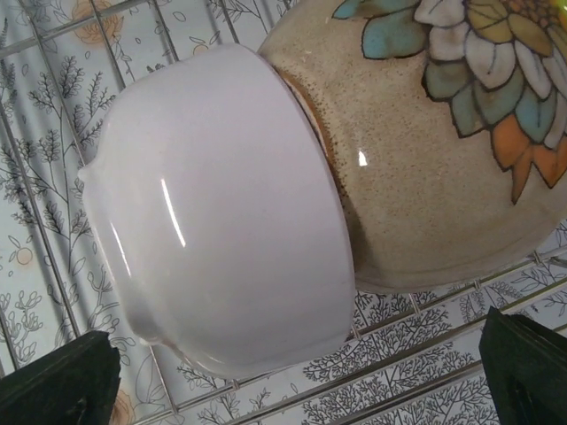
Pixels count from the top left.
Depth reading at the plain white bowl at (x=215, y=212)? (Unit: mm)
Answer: 86 mm, roughly.
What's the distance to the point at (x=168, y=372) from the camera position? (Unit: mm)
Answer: 199 mm from the camera.
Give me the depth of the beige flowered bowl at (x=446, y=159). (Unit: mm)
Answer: 85 mm.
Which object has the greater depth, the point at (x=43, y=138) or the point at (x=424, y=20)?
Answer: The point at (x=43, y=138), by depth.
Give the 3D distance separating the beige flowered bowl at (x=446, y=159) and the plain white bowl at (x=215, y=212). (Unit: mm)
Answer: About 54 mm, straight-line.
